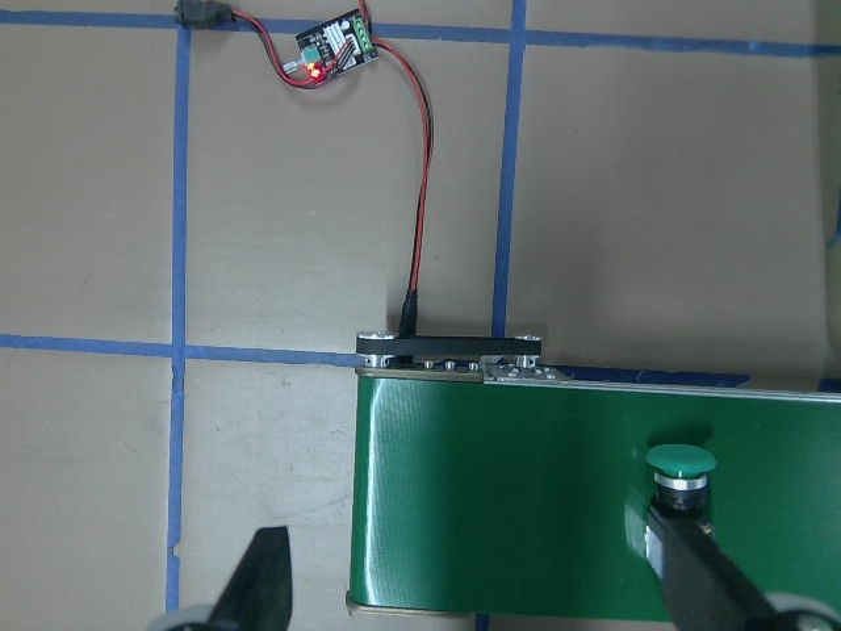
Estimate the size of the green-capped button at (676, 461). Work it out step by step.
True size ~ 4.0 cm
Edge pixels: (647, 461), (715, 461)
Size in pixels = 715 - 647 = 68 px
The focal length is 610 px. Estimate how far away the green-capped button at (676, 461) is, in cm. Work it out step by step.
Depth = focal length * true size / size in pixels = 610 * 4.0 / 68 = 35.9 cm
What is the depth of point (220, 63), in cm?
44.1
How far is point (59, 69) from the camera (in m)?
0.444
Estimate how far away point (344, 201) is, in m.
0.447
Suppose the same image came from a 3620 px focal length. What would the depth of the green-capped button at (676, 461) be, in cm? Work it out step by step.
Depth = focal length * true size / size in pixels = 3620 * 4.0 / 68 = 212.9 cm
